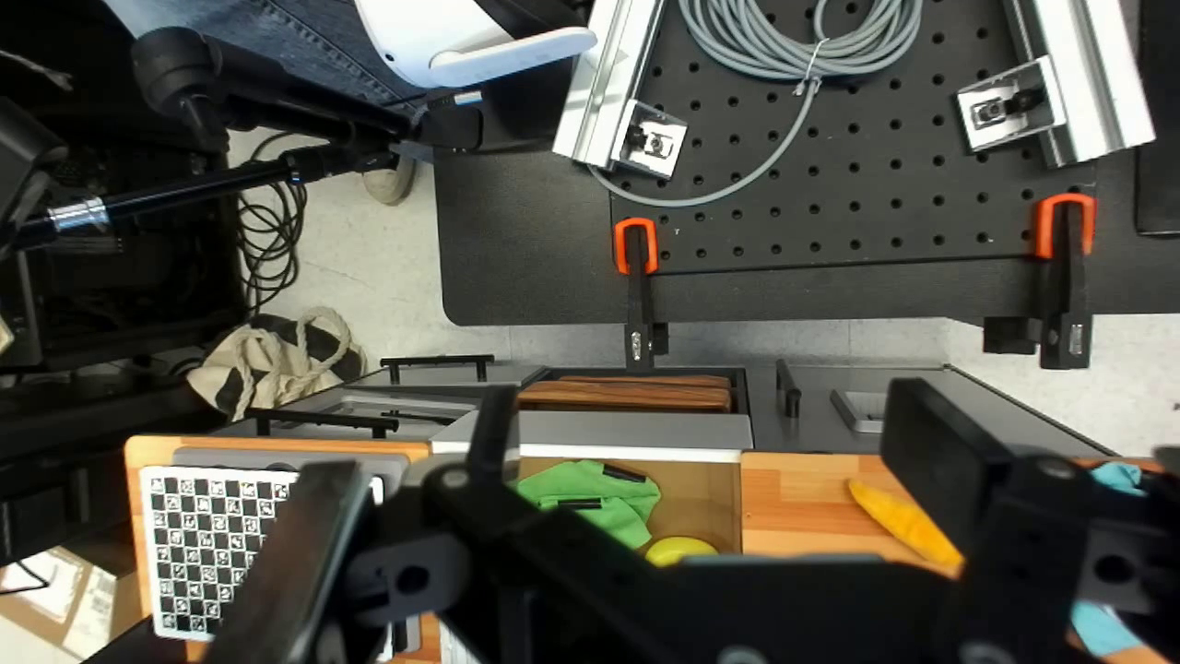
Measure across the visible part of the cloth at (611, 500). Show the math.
Physical span ≈ 13.3 cm
Edge pixels: (544, 471), (649, 516)
Apparent span = √((649 − 544)² + (516 − 471)²) = 114 px
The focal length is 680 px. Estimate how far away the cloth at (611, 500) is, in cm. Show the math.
Distance = focal length × physical span / apparent span = 680 × 13.3 / 114 = 79.3 cm
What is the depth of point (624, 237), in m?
0.49
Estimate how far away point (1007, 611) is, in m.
0.08
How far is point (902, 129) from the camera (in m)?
0.45
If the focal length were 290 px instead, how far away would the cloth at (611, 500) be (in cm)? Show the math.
Distance = focal length × physical span / apparent span = 290 × 13.3 / 114 = 33.8 cm
